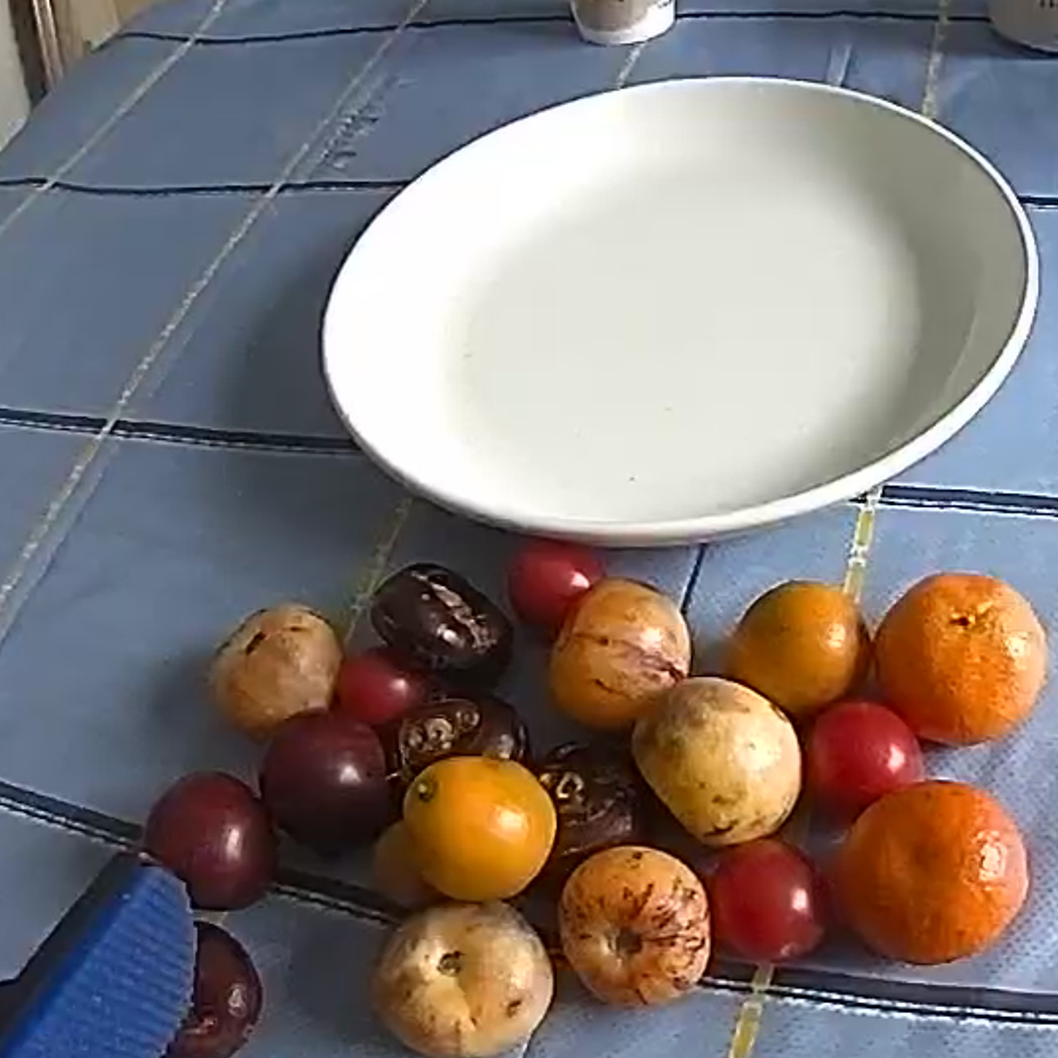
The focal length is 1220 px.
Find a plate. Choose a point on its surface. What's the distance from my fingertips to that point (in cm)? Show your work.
Where the fingertips would meet: at (702, 851), depth: about 12.9 cm
Plate: at (678, 306), depth: about 45.3 cm
Forward = object depth - fingertip depth = 45.3 - 12.9 = 32.4 cm
Right of the fingertips: about -0.7 cm
Down from the fingertips: about -11.5 cm
Total distance = sqrt(forward^2 + right^2 + down^2) = sqrt(32.4^2 + (-0.7)^2 + (-11.5)^2) = 34.4 cm
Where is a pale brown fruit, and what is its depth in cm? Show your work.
Location: (634, 903)
Edges: (561, 926), (707, 926)
Size in pixels = 707 - 561 = 146 px
True size: about 3.6 cm
Distance from the camera = focal length * true size / size in pixels = 1220 * 3.6 / 146 = 30.1 cm
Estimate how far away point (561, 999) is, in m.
0.30
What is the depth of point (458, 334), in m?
0.46
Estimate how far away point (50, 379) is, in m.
0.50
